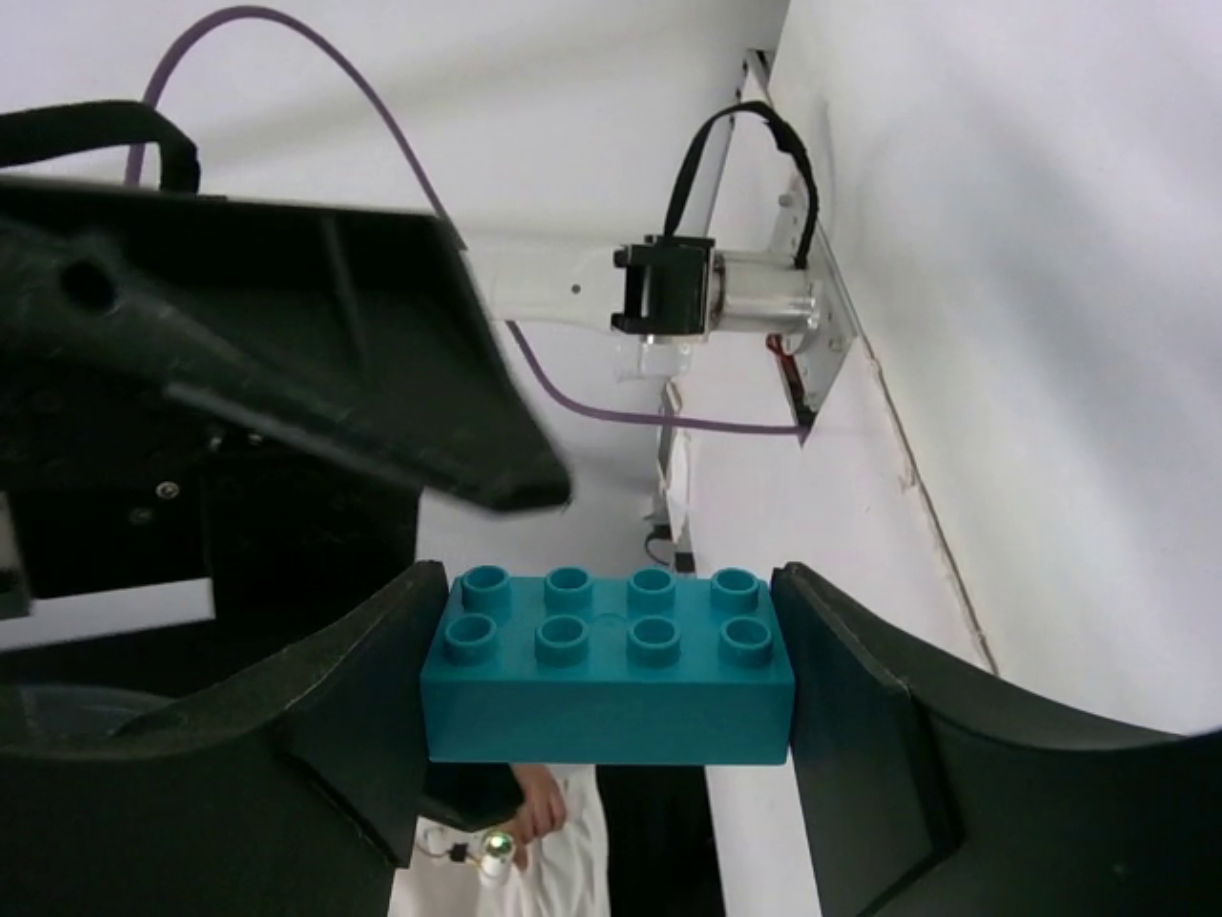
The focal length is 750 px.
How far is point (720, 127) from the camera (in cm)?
87.7
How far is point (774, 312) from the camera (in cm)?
59.7
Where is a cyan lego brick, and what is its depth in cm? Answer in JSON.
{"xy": [566, 667], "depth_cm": 12.4}
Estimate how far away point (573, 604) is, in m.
0.14
